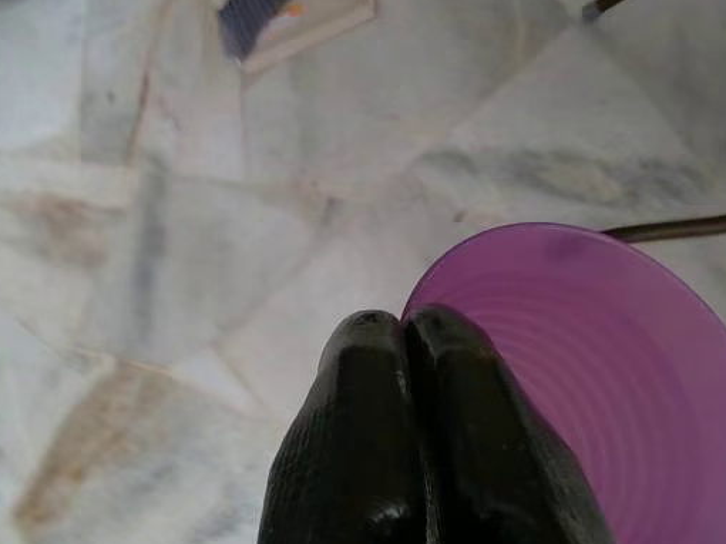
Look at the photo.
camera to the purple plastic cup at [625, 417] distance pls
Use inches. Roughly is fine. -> Approx. 6in
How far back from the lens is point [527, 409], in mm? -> Approx. 67mm
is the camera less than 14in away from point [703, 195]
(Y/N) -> N
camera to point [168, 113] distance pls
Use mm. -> Approx. 1021mm
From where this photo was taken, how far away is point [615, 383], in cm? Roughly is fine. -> Approx. 15cm
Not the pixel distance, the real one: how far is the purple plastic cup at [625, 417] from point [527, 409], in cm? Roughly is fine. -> Approx. 10cm
